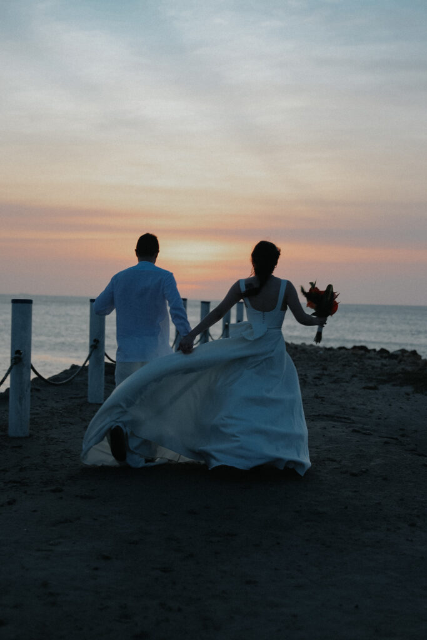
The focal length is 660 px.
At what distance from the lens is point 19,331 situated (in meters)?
6.94

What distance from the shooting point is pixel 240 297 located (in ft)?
18.5

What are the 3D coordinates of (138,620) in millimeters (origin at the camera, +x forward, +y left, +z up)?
(3023, 345, -1381)

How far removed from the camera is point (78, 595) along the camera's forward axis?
10.6ft

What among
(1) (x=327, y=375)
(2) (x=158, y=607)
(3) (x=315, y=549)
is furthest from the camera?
(1) (x=327, y=375)

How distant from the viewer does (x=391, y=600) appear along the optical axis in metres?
3.34

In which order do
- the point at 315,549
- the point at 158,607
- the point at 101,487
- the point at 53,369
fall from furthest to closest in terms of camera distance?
the point at 53,369 > the point at 101,487 > the point at 315,549 > the point at 158,607

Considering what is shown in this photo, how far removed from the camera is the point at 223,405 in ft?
17.9

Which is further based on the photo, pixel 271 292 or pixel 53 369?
pixel 53 369

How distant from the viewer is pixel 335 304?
5.91 meters

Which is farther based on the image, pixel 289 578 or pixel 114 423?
pixel 114 423

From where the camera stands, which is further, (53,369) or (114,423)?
(53,369)

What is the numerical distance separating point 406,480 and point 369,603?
8.58ft

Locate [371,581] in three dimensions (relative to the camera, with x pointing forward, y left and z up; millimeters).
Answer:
(3566, -854, -1419)

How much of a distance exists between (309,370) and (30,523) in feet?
36.6

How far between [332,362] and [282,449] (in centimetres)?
1174

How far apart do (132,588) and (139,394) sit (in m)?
2.34

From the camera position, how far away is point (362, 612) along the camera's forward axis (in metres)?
3.20

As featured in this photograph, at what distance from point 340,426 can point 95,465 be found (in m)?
3.60

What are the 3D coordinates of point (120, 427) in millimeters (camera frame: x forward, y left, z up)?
(5453, 772, -894)

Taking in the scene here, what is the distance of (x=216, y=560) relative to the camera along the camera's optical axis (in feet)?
12.4

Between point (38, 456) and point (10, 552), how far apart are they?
2.56 metres

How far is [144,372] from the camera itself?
5.56 meters
